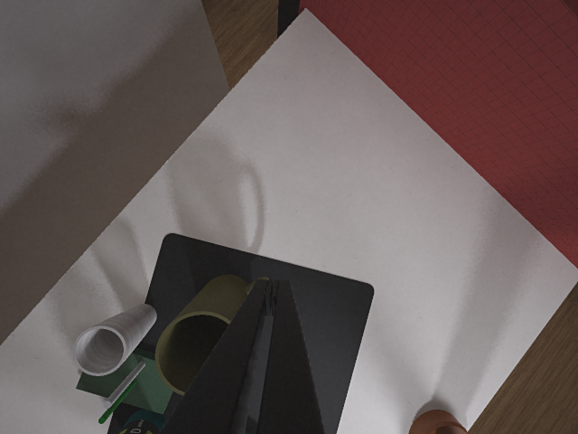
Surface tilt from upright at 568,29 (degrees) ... 0 deg
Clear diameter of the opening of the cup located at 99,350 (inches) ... 1.8 inches
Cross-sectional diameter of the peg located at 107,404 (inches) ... 0.3 inches
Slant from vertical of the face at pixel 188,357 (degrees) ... 0 deg
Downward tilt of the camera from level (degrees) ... 85 deg
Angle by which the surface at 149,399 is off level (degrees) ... 0 deg
